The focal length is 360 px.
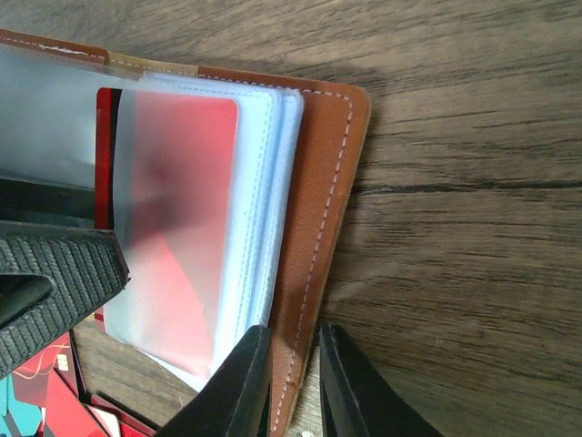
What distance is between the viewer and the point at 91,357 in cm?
17.2

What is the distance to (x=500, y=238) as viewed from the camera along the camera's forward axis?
2.92 inches

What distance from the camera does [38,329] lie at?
0.269 feet

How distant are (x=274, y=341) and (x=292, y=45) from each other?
8.2 centimetres

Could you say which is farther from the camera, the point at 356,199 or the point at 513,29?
the point at 356,199

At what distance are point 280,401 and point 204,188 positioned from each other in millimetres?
65

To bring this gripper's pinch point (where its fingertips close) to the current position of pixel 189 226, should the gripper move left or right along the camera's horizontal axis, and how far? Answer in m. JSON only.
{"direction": "left", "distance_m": 0.031}

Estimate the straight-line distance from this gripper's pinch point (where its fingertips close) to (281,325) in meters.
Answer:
0.007

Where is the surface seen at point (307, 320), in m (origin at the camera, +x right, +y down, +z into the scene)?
(0.005, 0.027, 0.095)

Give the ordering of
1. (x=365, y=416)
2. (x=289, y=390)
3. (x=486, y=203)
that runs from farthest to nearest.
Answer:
(x=289, y=390) > (x=486, y=203) > (x=365, y=416)

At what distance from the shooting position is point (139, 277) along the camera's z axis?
0.116 meters

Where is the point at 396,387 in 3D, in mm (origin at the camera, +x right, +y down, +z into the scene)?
(27, 43, 90)

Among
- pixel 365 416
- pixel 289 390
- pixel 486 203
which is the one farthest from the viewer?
pixel 289 390

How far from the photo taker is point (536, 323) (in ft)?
0.236

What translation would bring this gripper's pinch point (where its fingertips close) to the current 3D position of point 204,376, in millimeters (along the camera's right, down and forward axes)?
(-28, 15, 15)

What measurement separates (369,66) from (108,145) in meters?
0.082

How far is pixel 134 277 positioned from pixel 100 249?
0.117ft

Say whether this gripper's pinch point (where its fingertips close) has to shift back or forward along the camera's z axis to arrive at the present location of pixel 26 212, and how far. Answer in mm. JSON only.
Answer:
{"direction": "forward", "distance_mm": 22}

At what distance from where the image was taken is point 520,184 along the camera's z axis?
0.071 metres

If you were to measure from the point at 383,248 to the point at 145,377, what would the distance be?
4.70 inches

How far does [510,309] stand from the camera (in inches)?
2.93

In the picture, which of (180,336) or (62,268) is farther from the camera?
(180,336)

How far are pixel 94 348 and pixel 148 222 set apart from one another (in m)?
0.099

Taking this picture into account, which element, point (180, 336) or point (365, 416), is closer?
point (365, 416)

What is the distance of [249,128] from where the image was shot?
8.9 centimetres

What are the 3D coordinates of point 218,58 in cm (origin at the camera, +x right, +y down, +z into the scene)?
(-2.2, -5.0, 11.0)

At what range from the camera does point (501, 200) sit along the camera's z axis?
0.073 m
